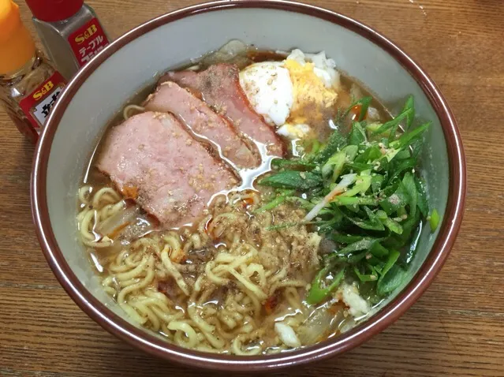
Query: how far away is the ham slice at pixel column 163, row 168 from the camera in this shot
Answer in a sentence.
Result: It's 372 mm away.
